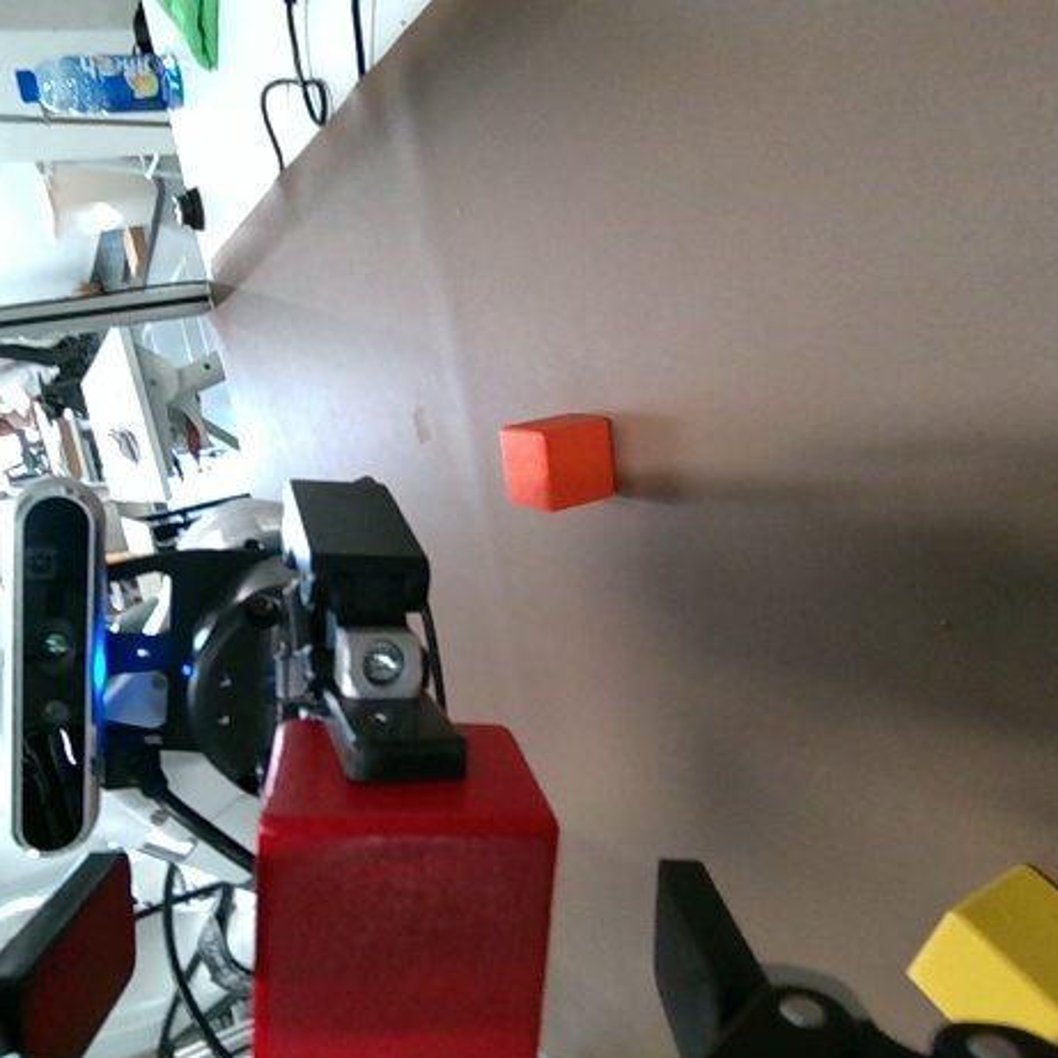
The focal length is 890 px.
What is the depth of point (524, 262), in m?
0.57
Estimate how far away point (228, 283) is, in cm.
121.7
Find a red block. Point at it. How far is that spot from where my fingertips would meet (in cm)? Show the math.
Where the fingertips would meet: at (403, 877), depth ≈ 16.4 cm
Red block: at (402, 893), depth ≈ 20.8 cm
Forward = object depth - fingertip depth = 20.8 - 16.4 = 4.4 cm
Right of the fingertips ≈ -0.3 cm
Down from the fingertips ≈ 2.0 cm
Straight-line distance = sqrt(forward^2 + right^2 + down^2) = sqrt(4.4^2 + (-0.3)^2 + 2.0^2) = 4.8 cm
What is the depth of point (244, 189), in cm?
105.0
